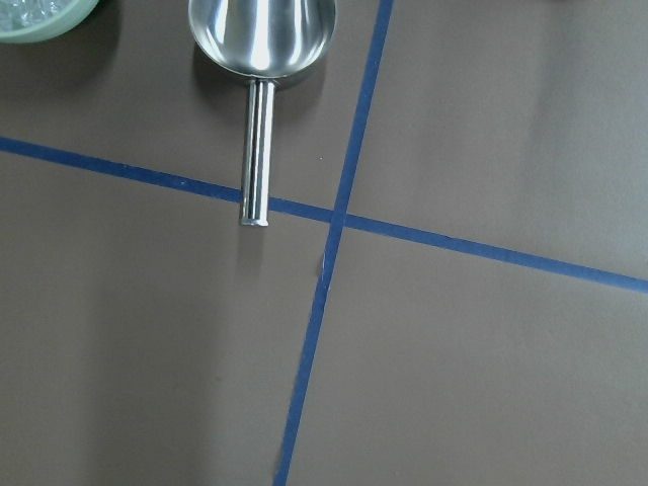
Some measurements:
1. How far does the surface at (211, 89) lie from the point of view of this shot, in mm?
344 mm
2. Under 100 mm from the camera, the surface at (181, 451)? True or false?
False
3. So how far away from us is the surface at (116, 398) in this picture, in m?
0.348 m
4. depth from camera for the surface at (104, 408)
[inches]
13.7 in
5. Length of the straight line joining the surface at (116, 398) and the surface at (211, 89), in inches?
9.4 in
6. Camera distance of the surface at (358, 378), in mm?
363 mm
